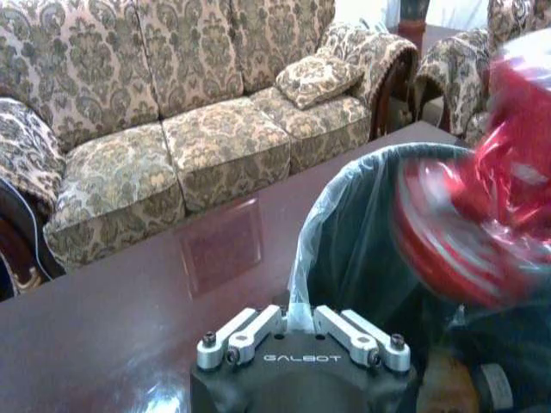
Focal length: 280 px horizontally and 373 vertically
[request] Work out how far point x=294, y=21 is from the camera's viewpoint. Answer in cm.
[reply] Maybe 185 cm.
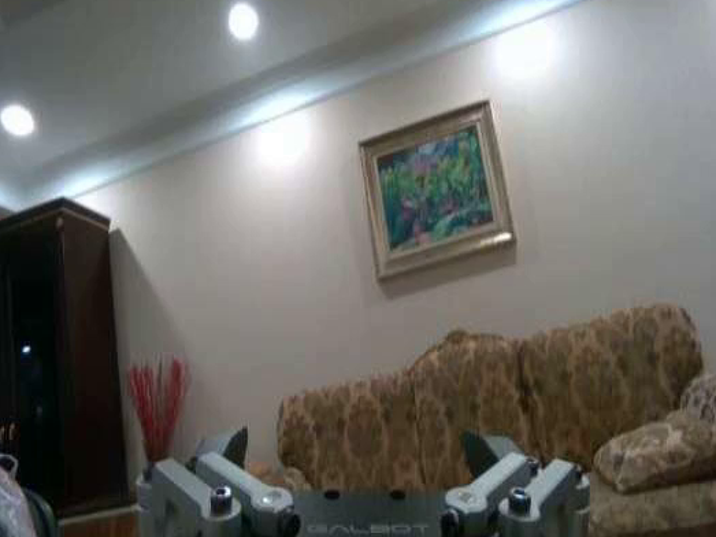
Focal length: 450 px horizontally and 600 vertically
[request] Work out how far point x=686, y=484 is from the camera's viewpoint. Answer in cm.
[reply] Maybe 156 cm.
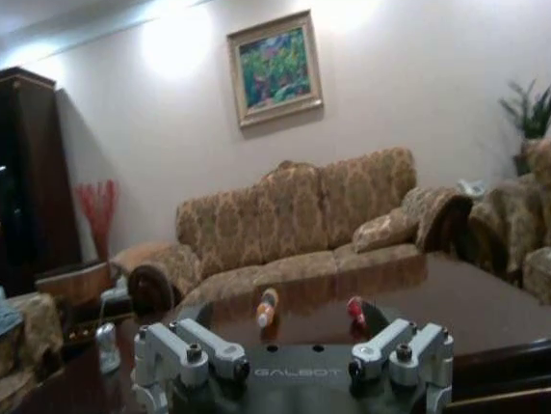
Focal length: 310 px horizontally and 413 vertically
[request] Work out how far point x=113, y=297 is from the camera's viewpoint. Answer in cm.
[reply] Maybe 229 cm.
